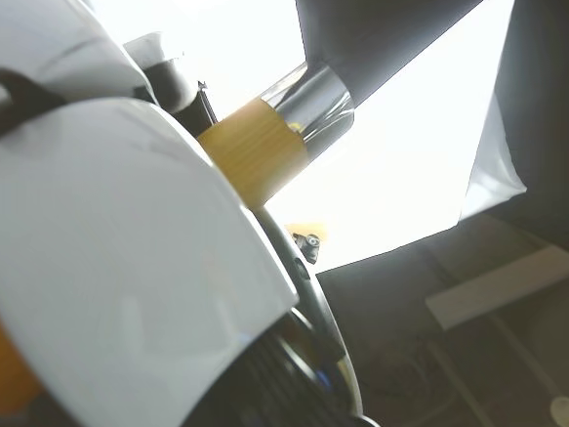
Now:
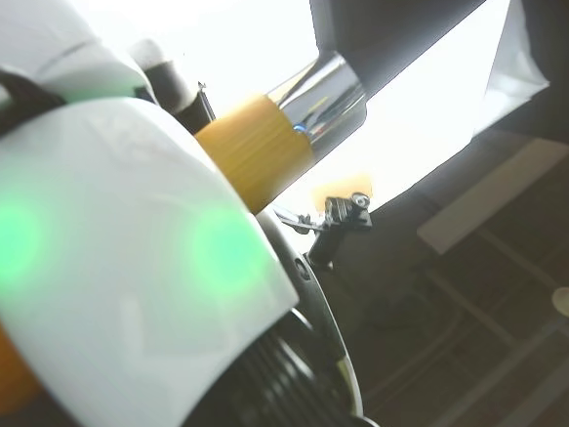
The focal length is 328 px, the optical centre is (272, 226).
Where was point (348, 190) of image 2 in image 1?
[307, 231]
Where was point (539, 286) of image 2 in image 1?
[541, 389]
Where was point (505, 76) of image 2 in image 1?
[486, 175]
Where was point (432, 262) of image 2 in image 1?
[435, 335]
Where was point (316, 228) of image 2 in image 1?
hidden
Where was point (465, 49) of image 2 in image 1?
[448, 147]
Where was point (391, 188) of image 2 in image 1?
[378, 244]
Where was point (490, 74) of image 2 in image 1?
[472, 168]
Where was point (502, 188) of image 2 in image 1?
[521, 279]
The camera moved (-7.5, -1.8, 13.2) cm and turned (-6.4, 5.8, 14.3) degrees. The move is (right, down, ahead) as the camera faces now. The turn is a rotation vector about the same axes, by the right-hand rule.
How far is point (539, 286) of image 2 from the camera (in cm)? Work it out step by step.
Match in image 1: (541, 389)
Lens distortion: too large to triangulate
Depth ≈ 165.1 cm
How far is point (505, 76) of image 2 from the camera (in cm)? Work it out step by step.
Match in image 1: (486, 175)
Lens distortion: too large to triangulate
Depth ≈ 54.7 cm
